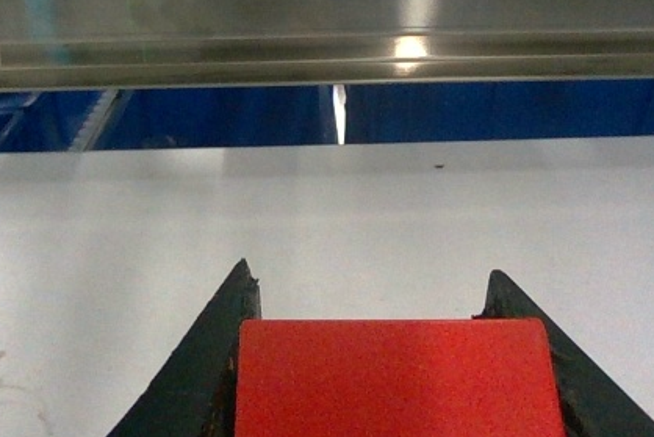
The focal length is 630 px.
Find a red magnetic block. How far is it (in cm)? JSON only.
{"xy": [360, 414], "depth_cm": 6.5}
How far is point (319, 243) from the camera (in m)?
0.402
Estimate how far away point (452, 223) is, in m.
0.416
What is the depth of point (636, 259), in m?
0.392
